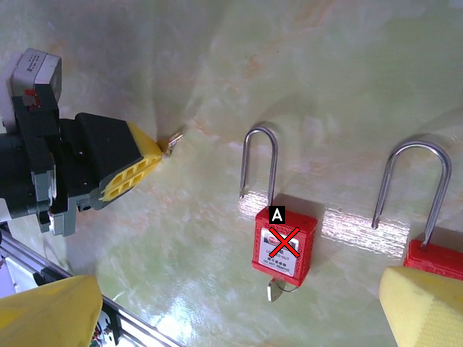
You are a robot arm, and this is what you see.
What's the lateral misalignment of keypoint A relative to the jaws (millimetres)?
33 millimetres right

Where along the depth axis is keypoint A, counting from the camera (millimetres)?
190 millimetres

